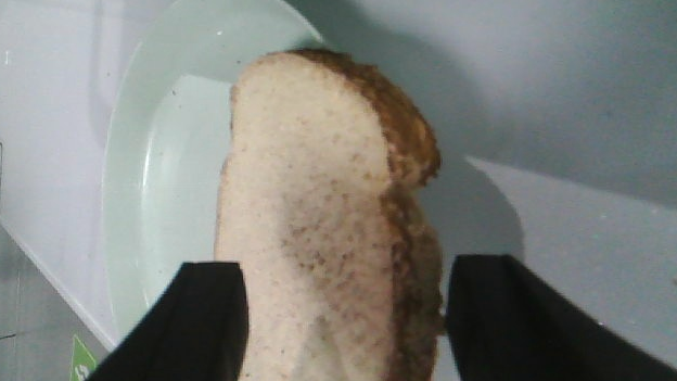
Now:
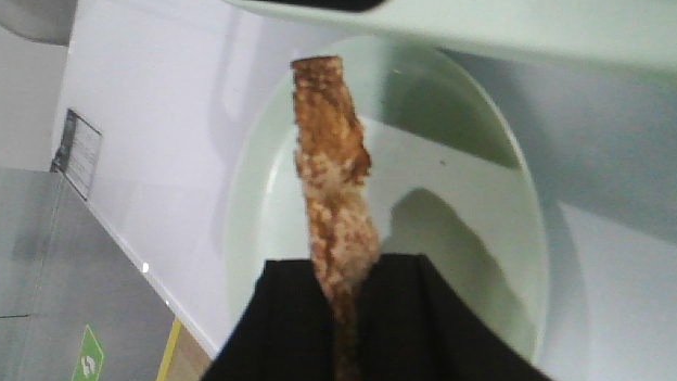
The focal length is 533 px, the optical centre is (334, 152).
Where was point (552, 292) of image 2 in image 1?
hidden
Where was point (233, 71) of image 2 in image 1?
[107, 53]
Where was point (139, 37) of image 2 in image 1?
[20, 32]
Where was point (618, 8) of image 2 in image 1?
out of view
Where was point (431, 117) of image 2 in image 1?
hidden
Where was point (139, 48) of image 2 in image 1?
[21, 43]
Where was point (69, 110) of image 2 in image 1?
out of view
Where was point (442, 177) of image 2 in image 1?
hidden
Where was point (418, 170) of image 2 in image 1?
hidden
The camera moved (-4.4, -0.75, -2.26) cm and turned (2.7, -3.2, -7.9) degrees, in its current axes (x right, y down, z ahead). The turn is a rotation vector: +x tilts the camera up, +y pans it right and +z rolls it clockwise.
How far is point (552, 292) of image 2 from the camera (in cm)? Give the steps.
In image 1: hidden, so can't triangulate
Estimated depth ≈ 18.2 cm
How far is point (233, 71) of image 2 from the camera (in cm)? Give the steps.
In image 1: (107, 53)
Lens distortion: small
Without the rotation = (107, 53) rotated by (-2.7, 3.2, 7.9) degrees = (157, 53)
Parallax in x = 157 - 233 = -76 px
Pixels from centre = 157 - 334 = -177 px
Depth = (focal length × move right - pixels from centre × move ahead) / parallax = (533 × (-4.4) - (-177) × (-2.26)) / (-76) = (-2345.2 - 400.02) / (-76) = -2745.22 / (-76) = 36.1 cm
